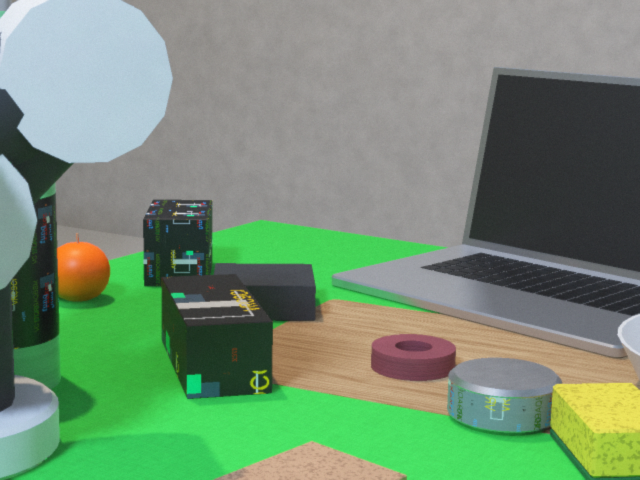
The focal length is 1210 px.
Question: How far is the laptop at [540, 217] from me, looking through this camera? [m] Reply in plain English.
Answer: 1.394 metres or so.

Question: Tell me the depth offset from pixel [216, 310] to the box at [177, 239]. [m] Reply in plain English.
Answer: About 0.301 metres further away.

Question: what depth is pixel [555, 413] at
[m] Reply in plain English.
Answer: Looks like 0.868 metres.

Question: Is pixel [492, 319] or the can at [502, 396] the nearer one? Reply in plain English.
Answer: Going with the can at [502, 396].

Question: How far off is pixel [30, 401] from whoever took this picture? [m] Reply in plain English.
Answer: I'd say 0.834 metres.

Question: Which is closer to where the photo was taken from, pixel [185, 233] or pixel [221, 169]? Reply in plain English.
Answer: Pixel [185, 233].

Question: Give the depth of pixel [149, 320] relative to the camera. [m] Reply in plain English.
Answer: That's 1.161 metres.

